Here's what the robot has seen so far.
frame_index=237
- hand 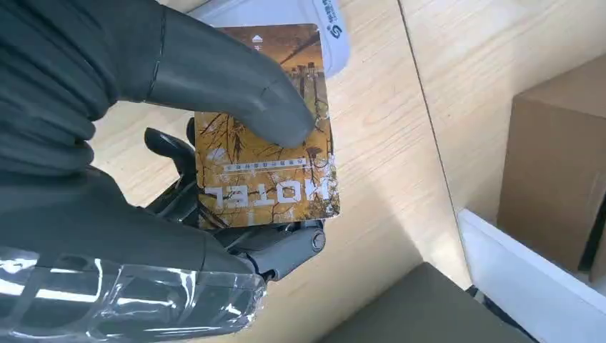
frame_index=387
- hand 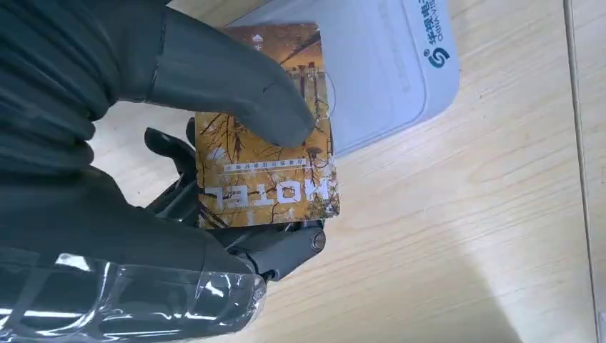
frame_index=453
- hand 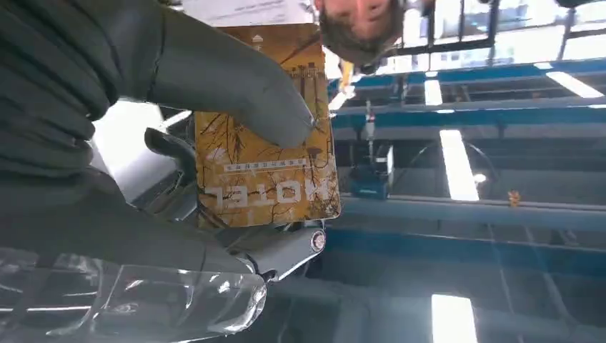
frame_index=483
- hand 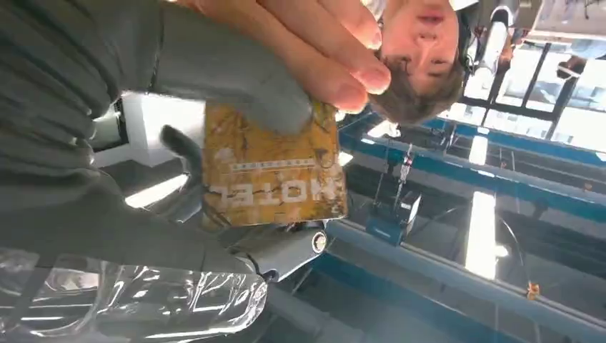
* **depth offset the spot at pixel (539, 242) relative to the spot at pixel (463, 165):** -46.4 cm.
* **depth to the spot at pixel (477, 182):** 247.8 cm.
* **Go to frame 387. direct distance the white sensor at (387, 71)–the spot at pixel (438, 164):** 8.4 cm.
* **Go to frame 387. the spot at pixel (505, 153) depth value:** 20.4 cm.
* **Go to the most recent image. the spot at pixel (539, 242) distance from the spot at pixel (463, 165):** 74.3 cm.
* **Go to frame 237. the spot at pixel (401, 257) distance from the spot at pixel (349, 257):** 9.3 cm.
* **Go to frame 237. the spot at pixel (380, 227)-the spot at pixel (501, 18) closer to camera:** The spot at pixel (501, 18).
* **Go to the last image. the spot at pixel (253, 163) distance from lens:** 12.1 cm.
